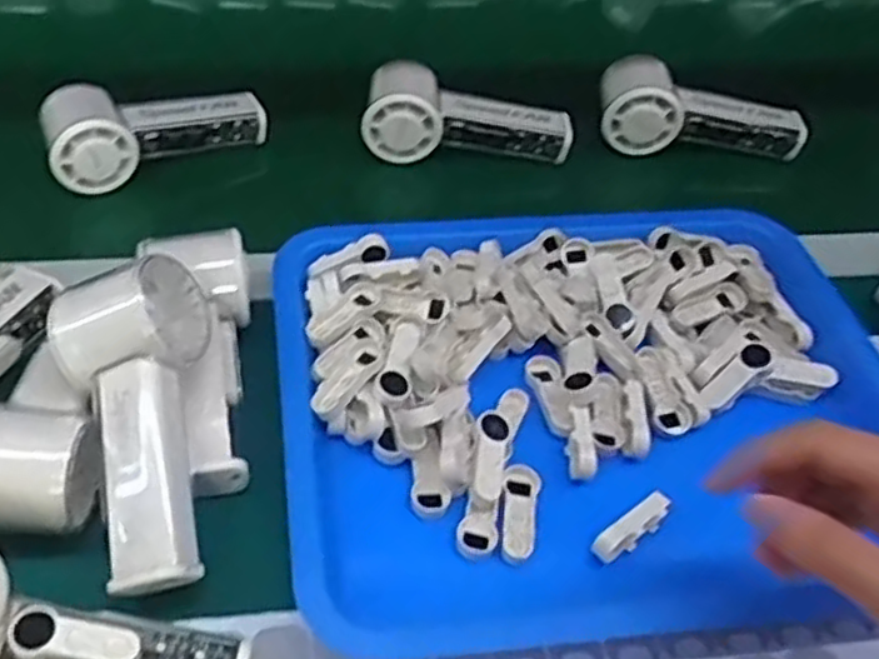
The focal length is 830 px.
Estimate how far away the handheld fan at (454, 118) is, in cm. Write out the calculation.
Opposite edges: (361, 117), (570, 117)
Real size ~ 15.3 cm
Size in pixels = 570 - 361 = 209 px
Depth = focal length * real size / size in pixels = 830 * 15.3 / 209 = 60.8 cm
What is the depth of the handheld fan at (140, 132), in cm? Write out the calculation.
Opposite edges: (46, 155), (265, 109)
Real size ~ 15.9 cm
Size in pixels = sqrt((265 - 46)**2 + (155 - 109)**2) = 224 px
Depth = focal length * real size / size in pixels = 830 * 15.9 / 224 = 58.9 cm
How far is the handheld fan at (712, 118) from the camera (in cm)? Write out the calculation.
Opposite edges: (600, 116), (806, 123)
Real size ~ 15.7 cm
Size in pixels = sqrt((806 - 600)**2 + (123 - 116)**2) = 206 px
Depth = focal length * real size / size in pixels = 830 * 15.7 / 206 = 63.3 cm
